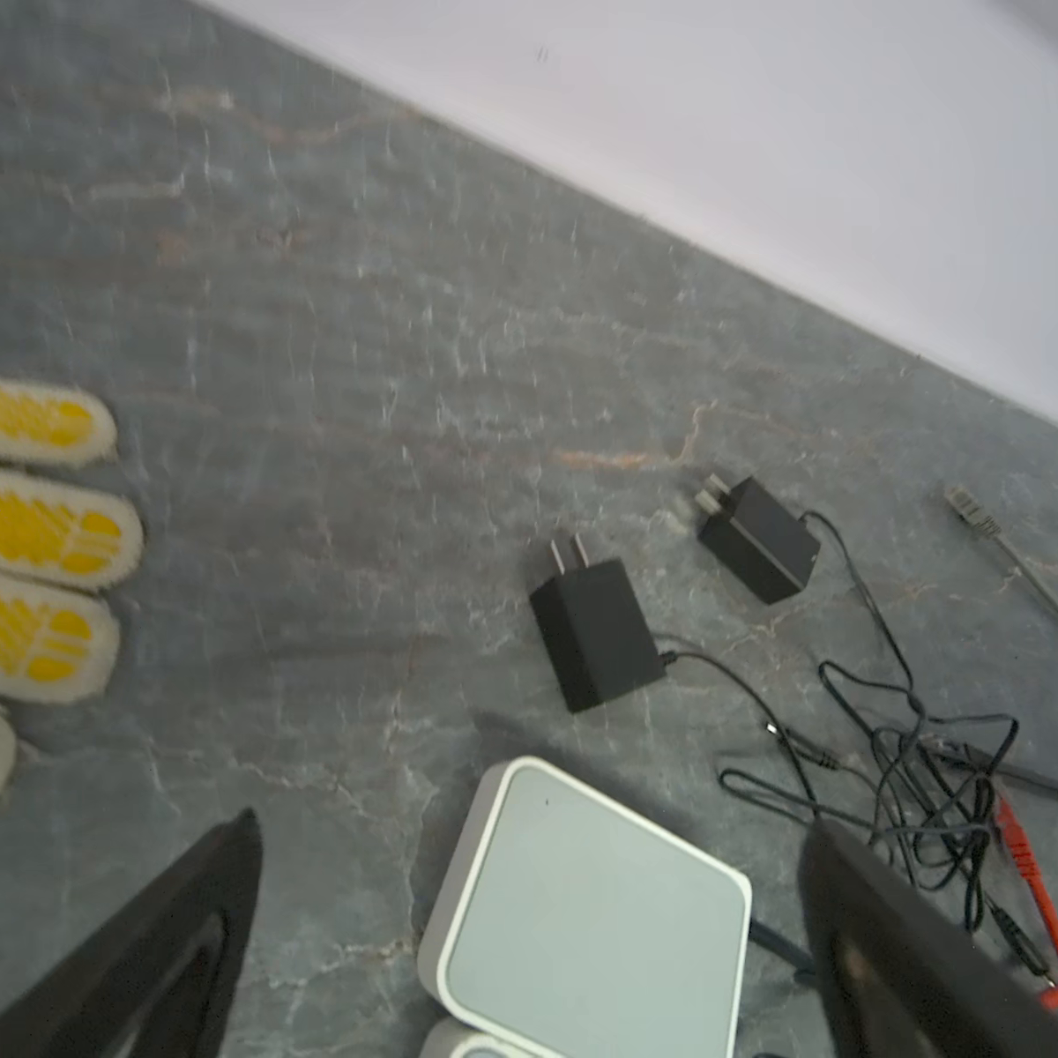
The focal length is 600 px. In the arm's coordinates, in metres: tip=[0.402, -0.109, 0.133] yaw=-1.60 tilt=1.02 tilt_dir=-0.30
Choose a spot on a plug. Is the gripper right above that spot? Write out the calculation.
Plug: pixel (590, 619)
Going straight down, the gripper lands at: (358, 868)
Error right in the picture ≈ 0.073 m
Error up in the picture ≈ 0.078 m
Picture right, in the arm's axes = (cos(yaw), sin(yaw)) = (cos(-1.60), sin(-1.60)) = (-0.029, -1.000)
Picture up, in the arm's axes = (-sin(yaw), cos(yaw)) = (1.000, -0.029)
Move = error right × picture right + error up × picture up = 0.073 × (-0.029, -1.000) + 0.078 × (1.000, -0.029) = (0.076, -0.075) m
New position = tip + move = (0.402, -0.109) + (0.076, -0.075) = (0.478, -0.184) m
Distance to move = √(0.076² + (-0.075)²) = 0.107 m
Lined up (within 0.02 m)? 0.107 ≥ 0.02, so no
